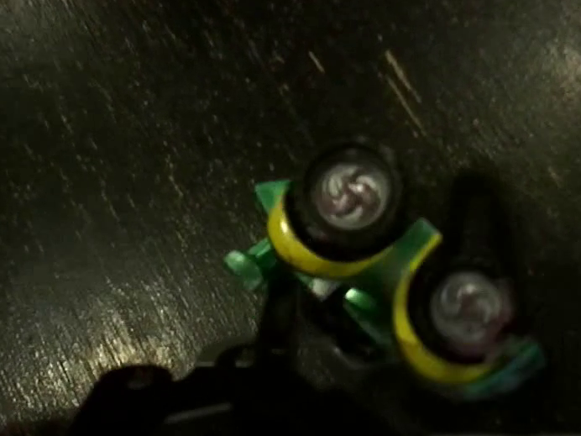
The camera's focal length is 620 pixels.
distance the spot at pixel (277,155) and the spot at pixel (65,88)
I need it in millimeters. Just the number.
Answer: 87
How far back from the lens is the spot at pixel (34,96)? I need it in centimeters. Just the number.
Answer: 24.3
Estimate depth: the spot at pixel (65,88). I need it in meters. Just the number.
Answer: 0.241
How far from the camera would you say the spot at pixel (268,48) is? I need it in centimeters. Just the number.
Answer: 22.7
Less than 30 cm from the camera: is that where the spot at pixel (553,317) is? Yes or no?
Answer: Yes
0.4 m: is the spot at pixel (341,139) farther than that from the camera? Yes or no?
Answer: No
